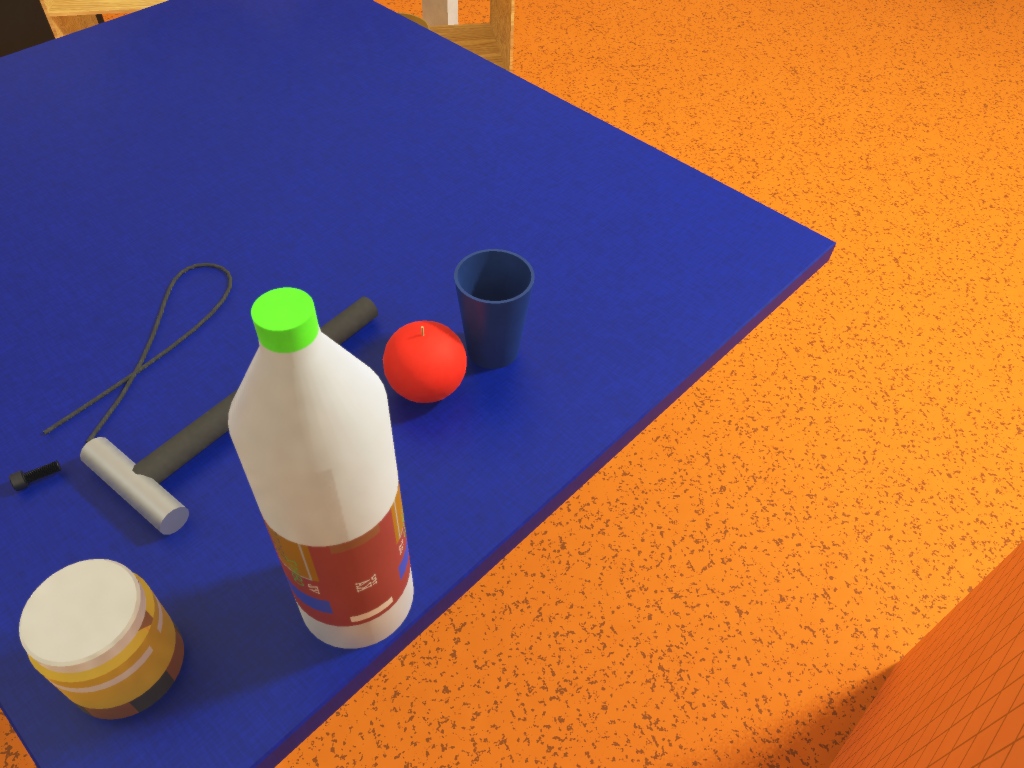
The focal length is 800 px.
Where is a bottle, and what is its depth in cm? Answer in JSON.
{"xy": [324, 474], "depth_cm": 42.9}
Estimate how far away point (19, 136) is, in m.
1.014
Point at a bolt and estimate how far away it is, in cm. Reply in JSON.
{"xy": [38, 473], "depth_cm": 68.1}
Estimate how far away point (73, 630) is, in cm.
50.5
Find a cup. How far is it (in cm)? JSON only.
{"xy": [493, 319], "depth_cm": 72.2}
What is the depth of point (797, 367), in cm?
167.6
